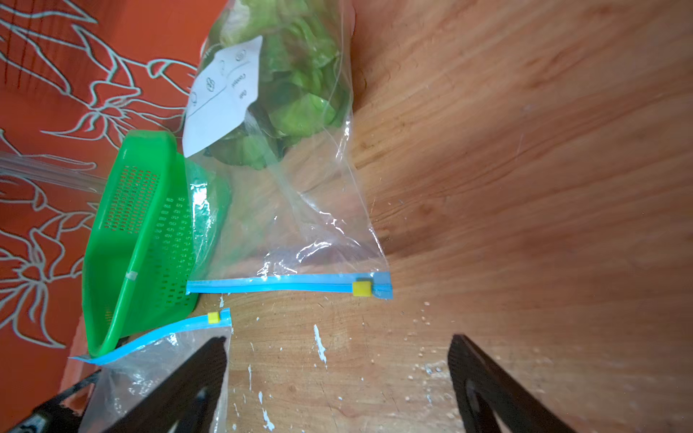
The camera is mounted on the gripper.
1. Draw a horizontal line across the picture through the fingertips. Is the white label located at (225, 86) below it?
no
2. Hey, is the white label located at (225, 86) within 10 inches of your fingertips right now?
yes
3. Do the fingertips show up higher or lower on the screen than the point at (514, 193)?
lower
